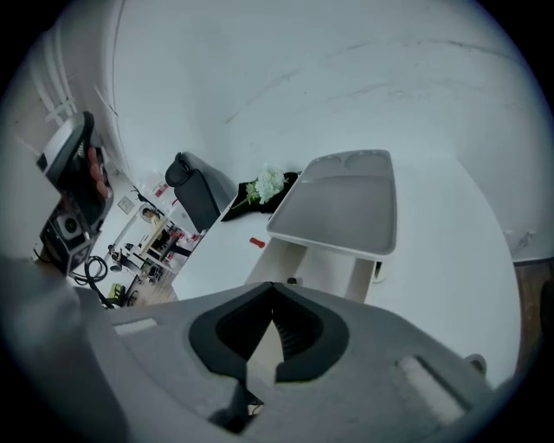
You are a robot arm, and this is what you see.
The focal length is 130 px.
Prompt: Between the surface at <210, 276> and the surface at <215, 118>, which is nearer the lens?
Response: The surface at <210, 276>, I think.

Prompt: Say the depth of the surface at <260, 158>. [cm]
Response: Close to 52.5 cm.

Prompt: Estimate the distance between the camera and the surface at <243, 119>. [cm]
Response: About 40.9 cm from the camera.

